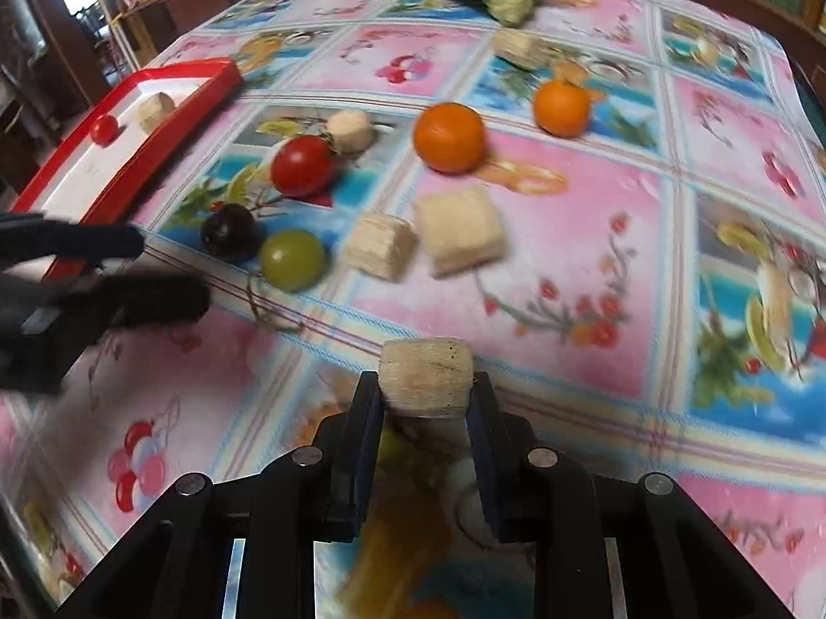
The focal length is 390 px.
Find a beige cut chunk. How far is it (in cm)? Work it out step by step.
Location: (427, 385)
Opposite edges: (378, 373), (472, 383)
Size in the image = √((472 − 378)² + (383 − 373)²) = 95 px
Actual size ≈ 2.7 cm
Distance from the camera = focal length × actual size ÷ size in the image = 390 × 2.7 ÷ 95 = 11.1 cm
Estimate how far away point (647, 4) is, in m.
0.287
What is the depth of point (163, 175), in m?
0.227
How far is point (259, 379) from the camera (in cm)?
14.2
